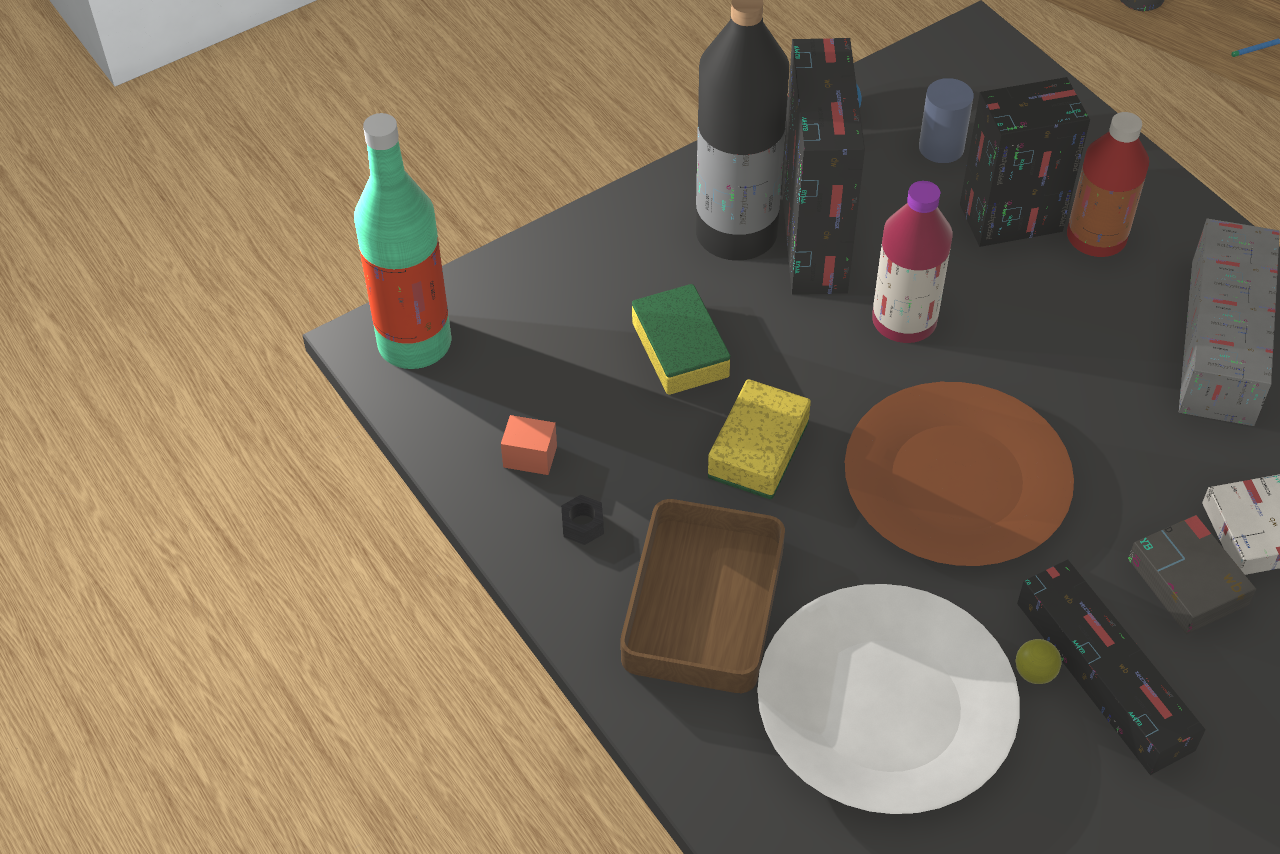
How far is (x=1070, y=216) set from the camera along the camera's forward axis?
2.02 metres

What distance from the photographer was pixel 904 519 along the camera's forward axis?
1.80 m

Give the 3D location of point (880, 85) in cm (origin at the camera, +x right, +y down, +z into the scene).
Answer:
(27.5, -39.0, 217.4)

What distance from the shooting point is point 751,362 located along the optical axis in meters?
1.93

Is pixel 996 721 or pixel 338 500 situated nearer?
pixel 996 721

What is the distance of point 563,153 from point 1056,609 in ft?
5.25

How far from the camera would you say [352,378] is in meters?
1.92

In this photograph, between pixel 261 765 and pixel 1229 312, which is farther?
pixel 261 765

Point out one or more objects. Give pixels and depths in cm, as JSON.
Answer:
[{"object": "plate", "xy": [959, 473], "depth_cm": 183.8}]

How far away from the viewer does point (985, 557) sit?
176.7 cm

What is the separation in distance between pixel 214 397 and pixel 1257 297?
153.6 cm

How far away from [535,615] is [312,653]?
86.2 cm

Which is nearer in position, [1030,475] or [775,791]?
[775,791]

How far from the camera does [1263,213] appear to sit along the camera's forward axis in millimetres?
3002

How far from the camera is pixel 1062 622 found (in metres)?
1.69

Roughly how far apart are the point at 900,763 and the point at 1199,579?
33.2 centimetres

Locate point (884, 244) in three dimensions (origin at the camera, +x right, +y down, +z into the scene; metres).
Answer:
(0.239, -0.179, 1.864)

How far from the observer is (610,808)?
239.1cm
